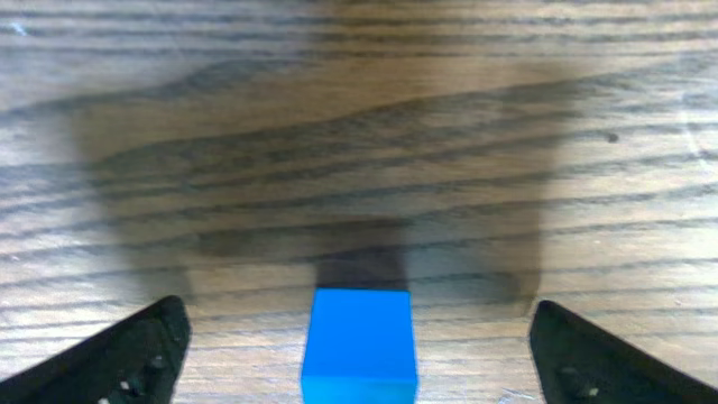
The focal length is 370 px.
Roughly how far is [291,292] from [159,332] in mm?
32

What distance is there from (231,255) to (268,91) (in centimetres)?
4.4

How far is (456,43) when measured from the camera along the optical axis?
0.214 feet

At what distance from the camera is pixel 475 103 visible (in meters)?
0.071

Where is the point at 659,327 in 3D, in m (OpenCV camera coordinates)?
(0.086, 0.035, 0.104)

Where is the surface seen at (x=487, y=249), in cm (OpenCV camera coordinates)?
(3.2, 1.1, 9.0)

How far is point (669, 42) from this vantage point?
64 mm

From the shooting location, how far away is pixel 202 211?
86mm

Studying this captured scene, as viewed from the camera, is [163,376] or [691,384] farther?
[163,376]

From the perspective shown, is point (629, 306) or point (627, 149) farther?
point (629, 306)

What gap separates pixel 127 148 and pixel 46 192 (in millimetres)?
26

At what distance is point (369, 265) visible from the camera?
94 millimetres

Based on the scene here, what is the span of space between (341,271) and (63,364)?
5.9 cm

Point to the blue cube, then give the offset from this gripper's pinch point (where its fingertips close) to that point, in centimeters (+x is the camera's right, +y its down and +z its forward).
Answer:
[360, 343], offset (0.0, 0.1, -1.4)

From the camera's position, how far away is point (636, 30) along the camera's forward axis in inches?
2.50

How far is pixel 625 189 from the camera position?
0.263 ft

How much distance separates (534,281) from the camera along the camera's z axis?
3.76 inches

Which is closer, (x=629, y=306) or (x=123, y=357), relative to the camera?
(x=123, y=357)
